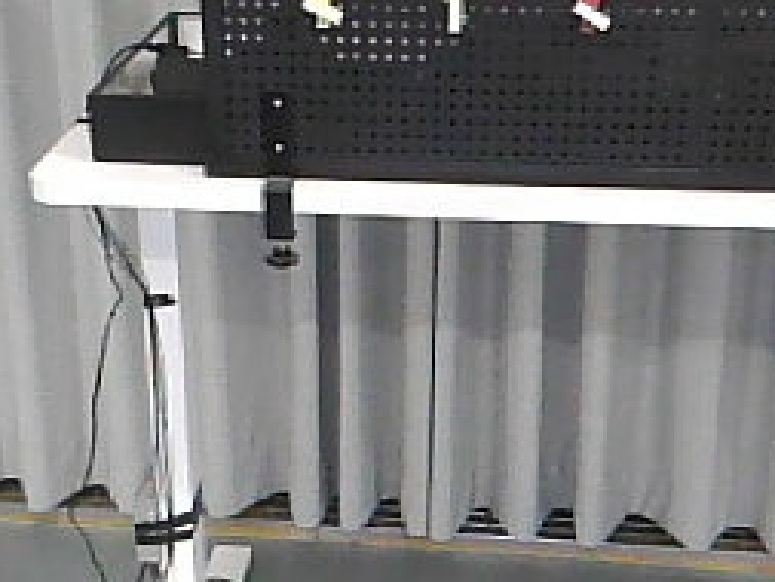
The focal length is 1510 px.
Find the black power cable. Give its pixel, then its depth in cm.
(120, 280), 228.4 cm
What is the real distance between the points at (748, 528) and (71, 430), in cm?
110.5
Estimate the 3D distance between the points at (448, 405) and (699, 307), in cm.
40.5
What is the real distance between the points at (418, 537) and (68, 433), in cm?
59.5
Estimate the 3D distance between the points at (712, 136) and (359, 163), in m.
0.342
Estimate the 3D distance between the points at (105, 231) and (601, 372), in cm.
77.6
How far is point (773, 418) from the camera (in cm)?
230.0
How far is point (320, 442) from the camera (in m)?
2.367
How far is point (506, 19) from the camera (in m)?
1.407
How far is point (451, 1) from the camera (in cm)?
141.8
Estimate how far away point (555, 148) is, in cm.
147.0
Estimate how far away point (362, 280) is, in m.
2.291
